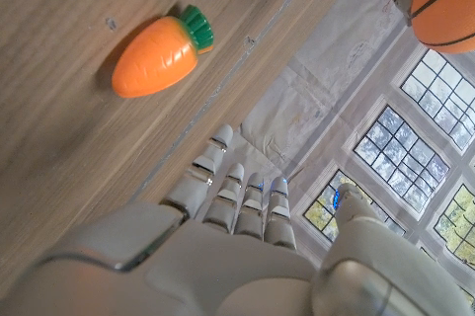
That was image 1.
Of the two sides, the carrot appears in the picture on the left.
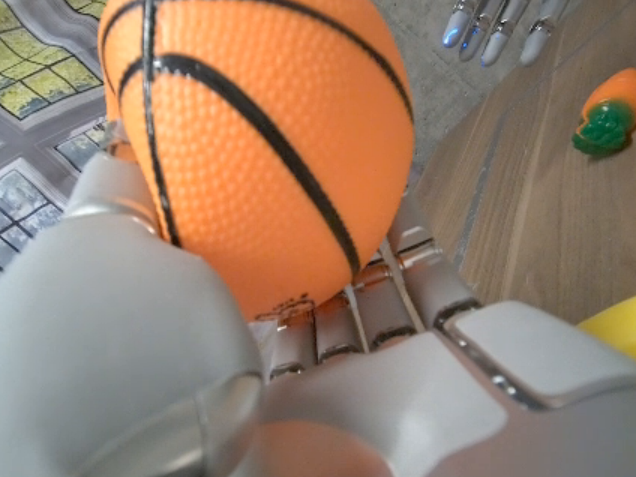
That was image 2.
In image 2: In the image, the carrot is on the right.
